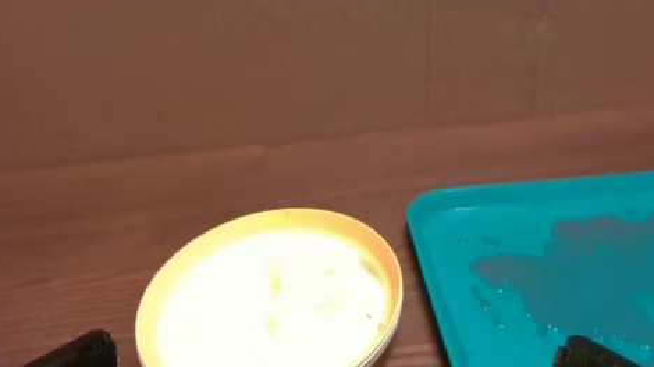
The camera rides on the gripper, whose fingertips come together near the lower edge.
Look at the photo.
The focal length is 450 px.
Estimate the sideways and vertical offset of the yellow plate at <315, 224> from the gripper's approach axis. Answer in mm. Left: 19 mm, down: 118 mm.
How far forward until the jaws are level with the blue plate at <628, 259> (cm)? 22.2 cm.
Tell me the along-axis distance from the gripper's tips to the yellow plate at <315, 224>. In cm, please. 26.3 cm.
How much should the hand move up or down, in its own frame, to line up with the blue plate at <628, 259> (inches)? Down: 5.0 in.
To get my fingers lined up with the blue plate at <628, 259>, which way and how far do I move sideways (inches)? Right: 8.9 in.
